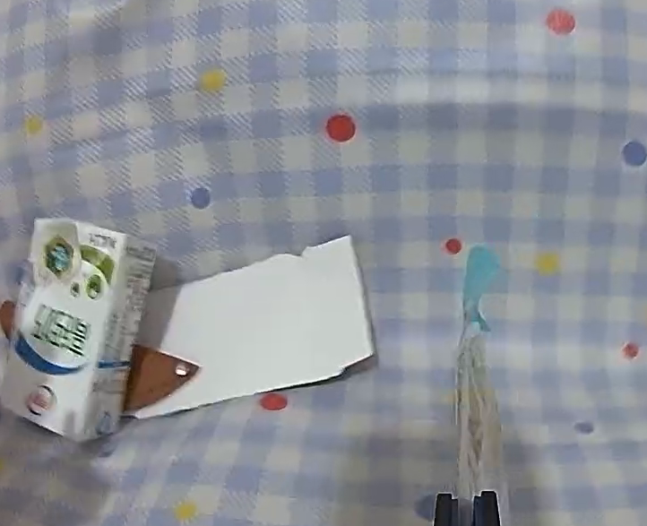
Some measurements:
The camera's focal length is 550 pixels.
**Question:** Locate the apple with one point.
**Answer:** Not visible.

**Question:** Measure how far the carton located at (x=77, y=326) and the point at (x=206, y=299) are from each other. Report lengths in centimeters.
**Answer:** 8.3

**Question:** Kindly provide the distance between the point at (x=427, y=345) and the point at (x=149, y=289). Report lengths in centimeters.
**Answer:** 17.6

